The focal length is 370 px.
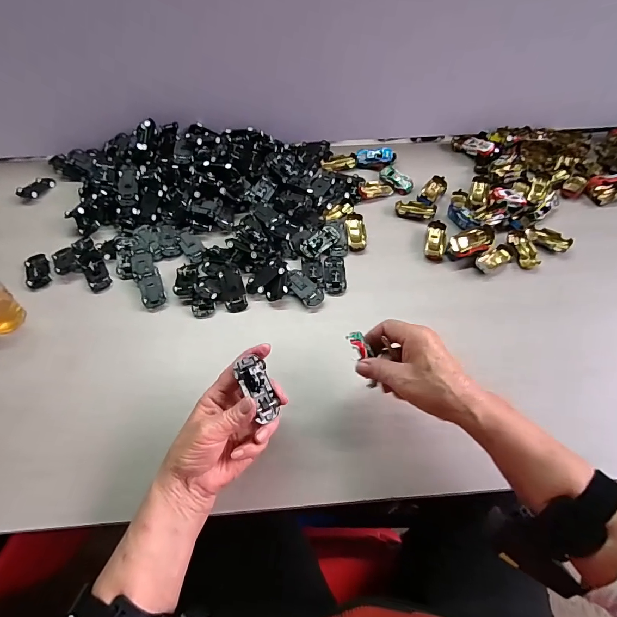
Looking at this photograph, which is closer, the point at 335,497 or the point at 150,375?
the point at 335,497

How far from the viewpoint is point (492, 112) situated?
3.648 ft

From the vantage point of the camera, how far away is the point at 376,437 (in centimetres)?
43.6

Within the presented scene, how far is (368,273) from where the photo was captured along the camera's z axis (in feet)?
1.761

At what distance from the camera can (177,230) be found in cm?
56.0

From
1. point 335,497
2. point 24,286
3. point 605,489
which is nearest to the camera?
point 605,489

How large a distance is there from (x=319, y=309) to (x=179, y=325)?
0.620 ft

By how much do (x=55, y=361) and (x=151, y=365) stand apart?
0.128 meters

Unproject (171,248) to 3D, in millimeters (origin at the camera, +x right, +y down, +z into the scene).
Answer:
(-204, -89, 551)

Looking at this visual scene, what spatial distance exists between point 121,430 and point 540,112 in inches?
50.30

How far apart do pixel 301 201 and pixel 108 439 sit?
1.383 ft

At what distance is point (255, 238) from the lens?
0.533 metres

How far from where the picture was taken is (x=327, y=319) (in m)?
0.497

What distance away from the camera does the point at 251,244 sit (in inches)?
20.78

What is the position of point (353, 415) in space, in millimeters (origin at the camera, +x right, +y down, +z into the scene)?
(55, 128, 443)

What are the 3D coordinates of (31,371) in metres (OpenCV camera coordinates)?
(-0.357, 0.081, 0.476)

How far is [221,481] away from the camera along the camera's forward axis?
0.343 m

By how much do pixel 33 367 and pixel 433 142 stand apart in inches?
29.10

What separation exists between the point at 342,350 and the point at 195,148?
398 mm

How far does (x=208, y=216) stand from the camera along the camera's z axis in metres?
0.566

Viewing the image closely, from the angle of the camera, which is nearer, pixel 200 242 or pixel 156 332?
pixel 156 332

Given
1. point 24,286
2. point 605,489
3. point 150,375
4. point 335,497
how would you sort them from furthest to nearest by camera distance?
point 24,286, point 150,375, point 335,497, point 605,489

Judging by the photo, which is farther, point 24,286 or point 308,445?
point 24,286
